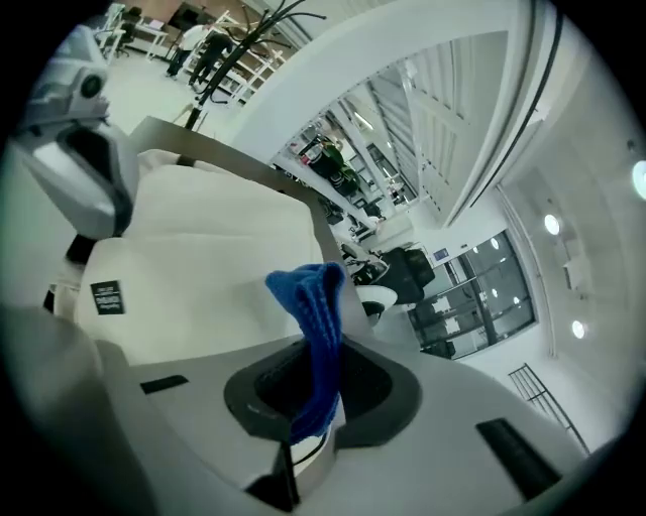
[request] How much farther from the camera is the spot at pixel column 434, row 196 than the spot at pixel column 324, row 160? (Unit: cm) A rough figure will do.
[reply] ~283 cm
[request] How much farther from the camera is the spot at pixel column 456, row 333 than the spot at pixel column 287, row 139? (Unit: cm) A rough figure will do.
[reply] ~337 cm
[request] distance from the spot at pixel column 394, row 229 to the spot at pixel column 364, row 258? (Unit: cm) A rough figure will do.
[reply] ~442 cm
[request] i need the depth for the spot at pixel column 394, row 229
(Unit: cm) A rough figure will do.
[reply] ~495 cm
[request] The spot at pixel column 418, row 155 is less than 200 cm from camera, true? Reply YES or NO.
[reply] YES
